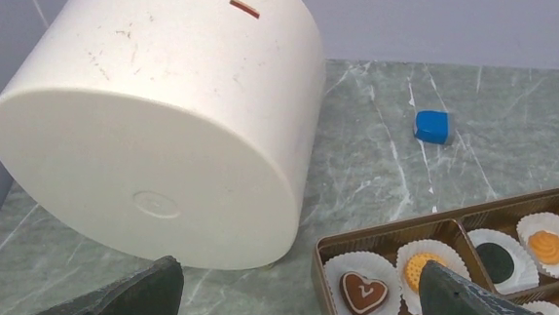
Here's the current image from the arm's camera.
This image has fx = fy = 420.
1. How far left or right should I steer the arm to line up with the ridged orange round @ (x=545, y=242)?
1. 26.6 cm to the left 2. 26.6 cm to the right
2
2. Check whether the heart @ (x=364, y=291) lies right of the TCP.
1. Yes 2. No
1
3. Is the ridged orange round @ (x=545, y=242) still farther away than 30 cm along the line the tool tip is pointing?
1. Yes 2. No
2
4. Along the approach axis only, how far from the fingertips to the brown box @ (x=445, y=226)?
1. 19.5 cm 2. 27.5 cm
1
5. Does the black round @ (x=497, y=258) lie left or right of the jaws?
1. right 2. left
1
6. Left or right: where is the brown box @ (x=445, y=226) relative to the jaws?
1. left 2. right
2
